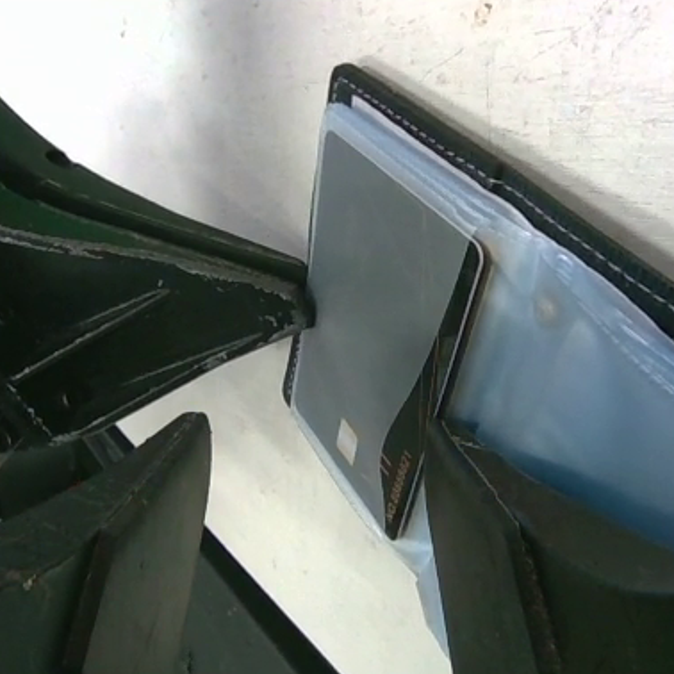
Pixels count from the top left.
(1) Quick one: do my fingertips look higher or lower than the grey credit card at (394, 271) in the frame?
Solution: lower
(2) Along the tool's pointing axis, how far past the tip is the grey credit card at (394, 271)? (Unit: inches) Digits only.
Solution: 1.1
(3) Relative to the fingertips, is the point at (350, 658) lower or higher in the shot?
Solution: lower
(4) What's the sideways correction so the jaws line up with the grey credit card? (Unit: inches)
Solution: 0.7 right
